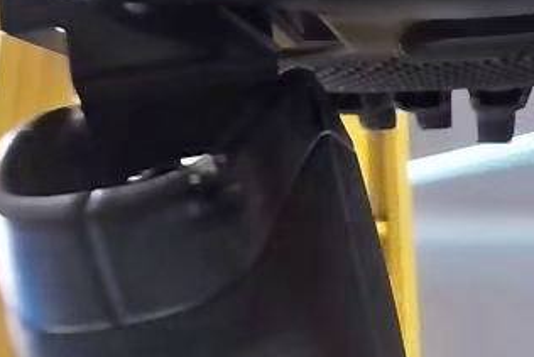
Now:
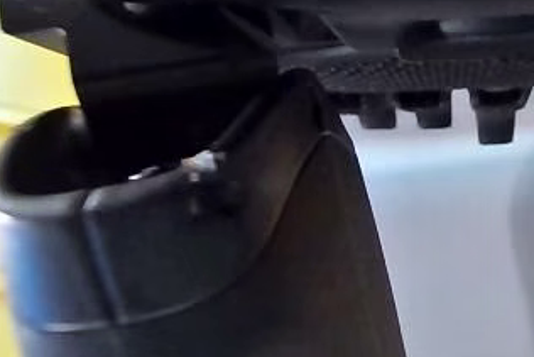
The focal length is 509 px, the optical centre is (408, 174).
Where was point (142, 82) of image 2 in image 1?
on the gripper
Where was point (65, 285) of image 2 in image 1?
on the gripper
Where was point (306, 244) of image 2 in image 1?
on the gripper
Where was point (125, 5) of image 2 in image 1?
on the gripper
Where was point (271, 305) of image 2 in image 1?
on the gripper
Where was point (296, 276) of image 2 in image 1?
on the gripper
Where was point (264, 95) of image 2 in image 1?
on the gripper
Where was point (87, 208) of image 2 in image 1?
on the gripper
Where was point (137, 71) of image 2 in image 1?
on the gripper
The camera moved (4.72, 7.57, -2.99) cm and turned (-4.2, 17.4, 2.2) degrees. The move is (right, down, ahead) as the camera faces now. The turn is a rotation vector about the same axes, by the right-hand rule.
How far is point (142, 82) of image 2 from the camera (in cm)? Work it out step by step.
In image 1: it moves with the camera, so can't triangulate
Depth by eye ≈ 6.1 cm
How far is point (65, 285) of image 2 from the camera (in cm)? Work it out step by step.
In image 1: it moves with the camera, so can't triangulate
Depth by eye ≈ 4.8 cm
